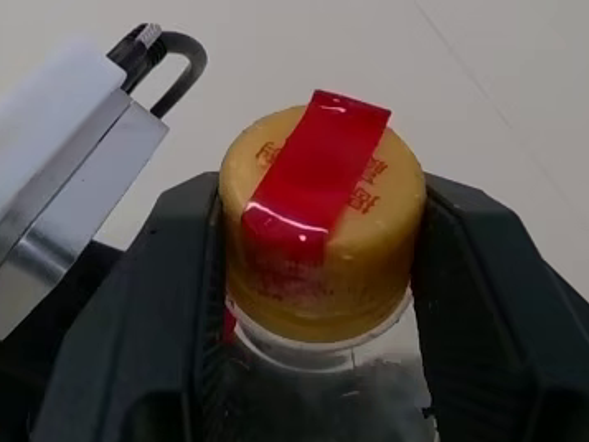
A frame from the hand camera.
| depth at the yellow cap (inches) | 3 |
